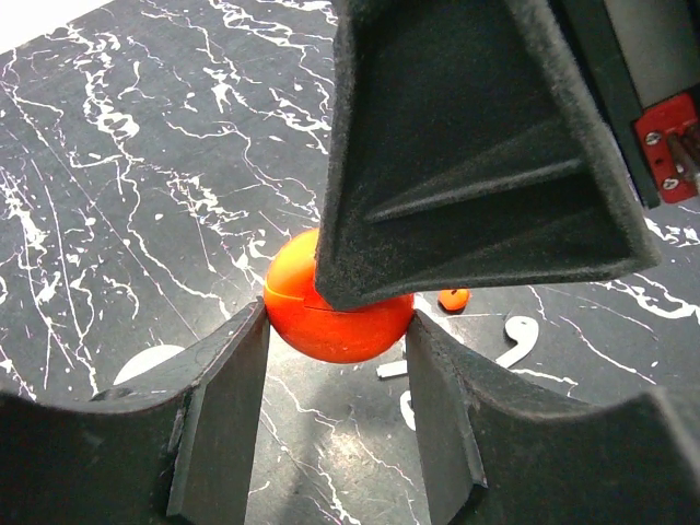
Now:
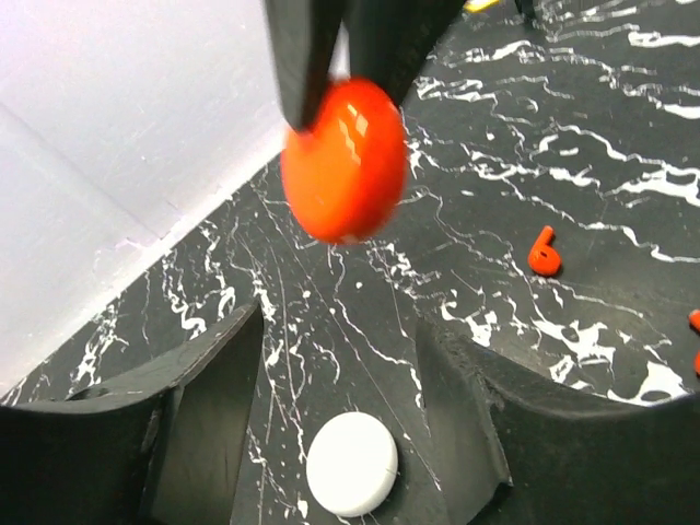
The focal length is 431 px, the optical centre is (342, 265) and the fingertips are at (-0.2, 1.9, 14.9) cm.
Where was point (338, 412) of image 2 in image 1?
[140, 348]
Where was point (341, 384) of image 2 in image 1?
[142, 319]
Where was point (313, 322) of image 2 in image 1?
[101, 253]
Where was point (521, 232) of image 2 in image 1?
[323, 183]
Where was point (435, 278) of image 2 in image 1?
[244, 217]
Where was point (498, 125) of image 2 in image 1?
[305, 78]
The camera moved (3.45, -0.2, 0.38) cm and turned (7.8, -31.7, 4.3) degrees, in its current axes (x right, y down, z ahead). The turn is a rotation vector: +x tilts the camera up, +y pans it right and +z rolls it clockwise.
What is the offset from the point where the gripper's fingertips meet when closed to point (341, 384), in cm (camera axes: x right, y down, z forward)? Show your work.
In image 1: (142, 319)
Lens distortion: small
Without the rotation = (142, 319) rotated by (-7.8, 31.7, -4.3) degrees = (398, 379)
Parallax in x = 398 - 341 = 57 px
Pixels from centre = 398 - 342 = 56 px
Depth = (focal length × move right - pixels from centre × move ahead) / parallax = (431 × 3.45 - 56 × 0.38) / 57 = (1486.95 - 21.28) / 57 = 1465.67 / 57 = 25.7 cm
Right of the camera = (x - centre x) × depth / focal length = (341 - 342) × 25.7 / 431 = -0.1 cm
Down from the camera = (y - centre y) × depth / focal length = (384 - 265) × 25.7 / 431 = 7.1 cm
Offset = (right, down, depth) - fingertips = (-0.1, 7.1, 25.7) - (-0.2, 1.9, 14.9) = (0.1, 5.2, 10.8) cm
Between the fingers? no
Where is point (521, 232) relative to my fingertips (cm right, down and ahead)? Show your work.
In image 1: (323, 183)
Lens distortion: small
Without the rotation = (323, 183) rotated by (-7.8, 31.7, -4.3) degrees = (576, 229)
Parallax in x = 576 - 521 = 55 px
Pixels from centre = 576 - 342 = 234 px
Depth = (focal length × move right - pixels from centre × move ahead) / parallax = (431 × 3.45 - 234 × 0.38) / 55 = (1486.95 - 88.92) / 55 = 1398.03 / 55 = 25.4 cm
Right of the camera = (x - centre x) × depth / focal length = (521 - 342) × 25.4 / 431 = 10.5 cm
Down from the camera = (y - centre y) × depth / focal length = (232 - 265) × 25.4 / 431 = -1.9 cm
Offset = (right, down, depth) - fingertips = (10.5, -1.9, 25.4) - (-0.2, 1.9, 14.9) = (10.7, -3.8, 10.5) cm
Between the fingers? no
